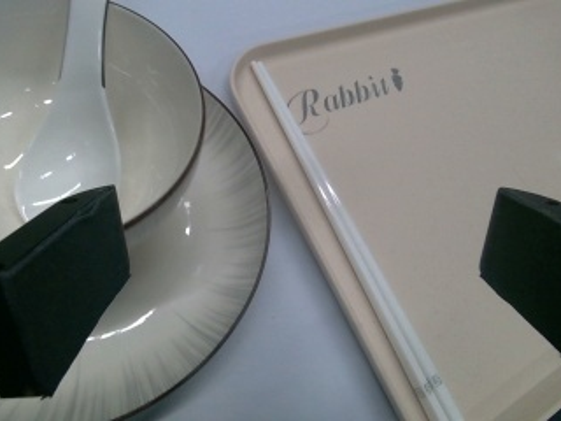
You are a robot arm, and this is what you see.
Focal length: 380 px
Question: Does the photo show a plate? Answer in JSON.
Answer: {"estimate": true}

